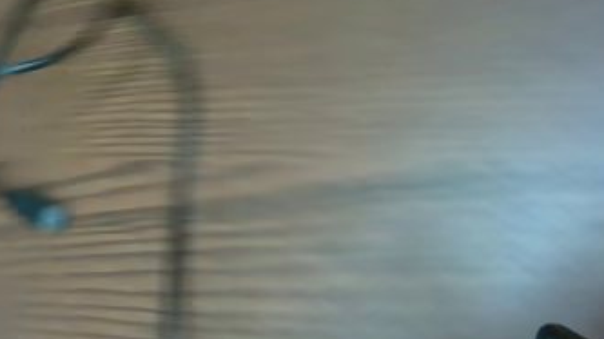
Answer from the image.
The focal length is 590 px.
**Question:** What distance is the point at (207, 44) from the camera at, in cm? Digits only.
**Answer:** 29.7

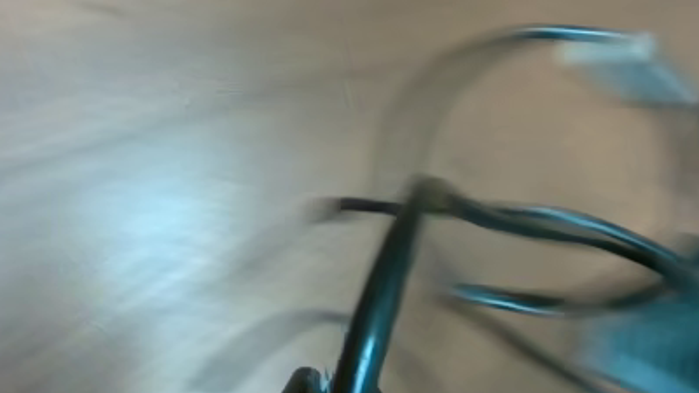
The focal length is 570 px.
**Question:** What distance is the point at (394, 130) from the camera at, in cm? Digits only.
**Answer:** 48.3

